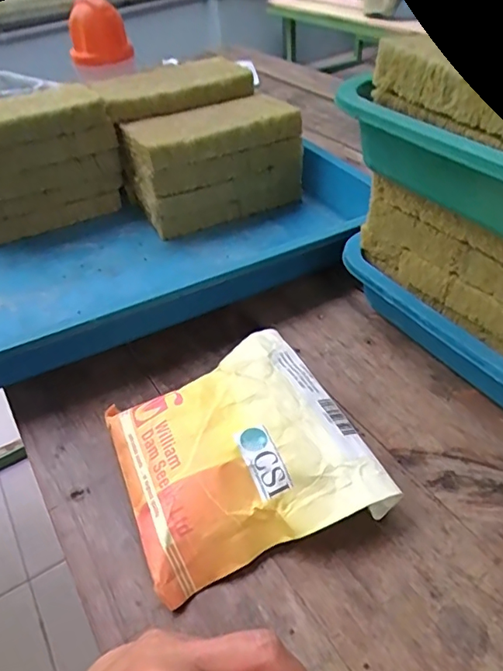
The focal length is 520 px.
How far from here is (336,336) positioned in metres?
0.370

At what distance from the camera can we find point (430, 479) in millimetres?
282

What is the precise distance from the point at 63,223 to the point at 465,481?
1.374ft

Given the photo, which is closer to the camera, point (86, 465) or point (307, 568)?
point (307, 568)

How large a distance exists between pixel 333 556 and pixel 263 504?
43 mm

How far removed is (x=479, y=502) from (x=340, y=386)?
105 millimetres

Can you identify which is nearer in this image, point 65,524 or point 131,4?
point 65,524

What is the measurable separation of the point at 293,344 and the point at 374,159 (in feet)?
0.435

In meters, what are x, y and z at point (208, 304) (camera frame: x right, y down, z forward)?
(-0.031, -0.022, 0.378)

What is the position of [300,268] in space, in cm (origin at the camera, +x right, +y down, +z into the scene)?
(3.7, -5.1, 39.1)

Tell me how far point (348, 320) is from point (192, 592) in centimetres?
21.7

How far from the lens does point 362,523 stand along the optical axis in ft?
0.874

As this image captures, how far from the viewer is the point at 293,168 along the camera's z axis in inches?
19.26

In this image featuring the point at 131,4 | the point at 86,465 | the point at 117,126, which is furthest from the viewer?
the point at 131,4

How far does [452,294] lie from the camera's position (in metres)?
0.310

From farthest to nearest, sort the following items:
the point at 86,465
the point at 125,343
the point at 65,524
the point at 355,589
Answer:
1. the point at 125,343
2. the point at 86,465
3. the point at 65,524
4. the point at 355,589

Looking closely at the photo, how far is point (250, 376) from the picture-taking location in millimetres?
300

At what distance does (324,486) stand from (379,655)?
74 mm

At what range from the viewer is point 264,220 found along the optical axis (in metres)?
0.488

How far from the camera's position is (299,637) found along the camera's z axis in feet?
0.751

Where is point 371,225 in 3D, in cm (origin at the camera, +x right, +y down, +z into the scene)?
(7.9, -7.2, 34.1)

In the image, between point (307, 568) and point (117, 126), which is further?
point (117, 126)

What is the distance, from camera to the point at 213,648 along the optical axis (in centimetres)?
19.2
